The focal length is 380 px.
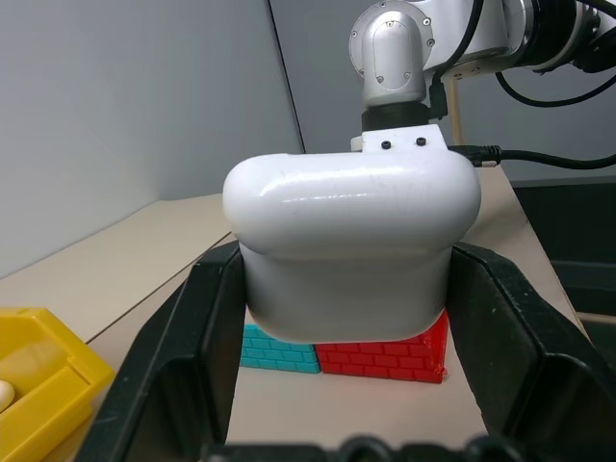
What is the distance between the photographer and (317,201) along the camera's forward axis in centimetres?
7.3

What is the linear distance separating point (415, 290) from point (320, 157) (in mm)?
37

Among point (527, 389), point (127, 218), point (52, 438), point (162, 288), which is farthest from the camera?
point (127, 218)

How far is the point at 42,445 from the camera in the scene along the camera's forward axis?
0.200 metres

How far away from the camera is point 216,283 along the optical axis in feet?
0.244

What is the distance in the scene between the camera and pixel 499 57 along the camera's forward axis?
270 mm

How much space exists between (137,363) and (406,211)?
0.176 feet

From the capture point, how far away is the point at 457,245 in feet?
0.281

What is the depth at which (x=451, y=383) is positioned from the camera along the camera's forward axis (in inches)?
7.70

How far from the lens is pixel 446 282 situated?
0.089 m

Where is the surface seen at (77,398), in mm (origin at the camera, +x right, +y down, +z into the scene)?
(-132, 96, 215)

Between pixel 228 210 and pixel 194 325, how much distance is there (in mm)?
25

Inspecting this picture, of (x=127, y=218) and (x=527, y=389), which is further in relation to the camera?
(x=127, y=218)

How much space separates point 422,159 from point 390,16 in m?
0.224

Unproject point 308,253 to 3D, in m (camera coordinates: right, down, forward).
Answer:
(0.000, 0.004, 0.078)

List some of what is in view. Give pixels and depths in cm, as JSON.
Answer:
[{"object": "case", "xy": [350, 241], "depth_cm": 7.5}]

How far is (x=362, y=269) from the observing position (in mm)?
84

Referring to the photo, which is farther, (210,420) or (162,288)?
(162,288)
